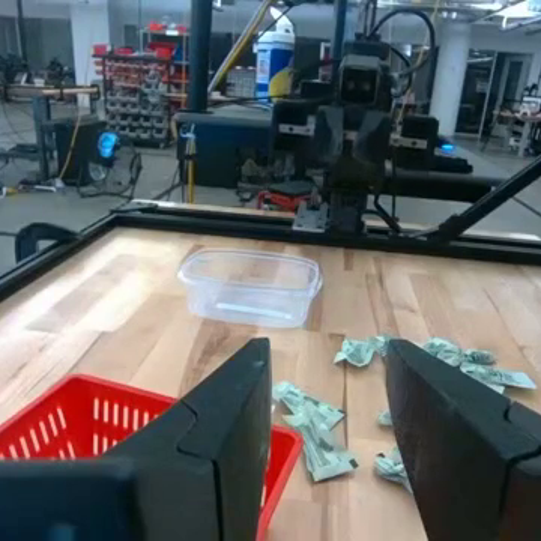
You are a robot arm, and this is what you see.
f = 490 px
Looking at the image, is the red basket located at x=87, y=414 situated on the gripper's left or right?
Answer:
The red basket located at x=87, y=414? left.
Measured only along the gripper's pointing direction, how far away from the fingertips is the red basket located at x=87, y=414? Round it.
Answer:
About 0.15 m.
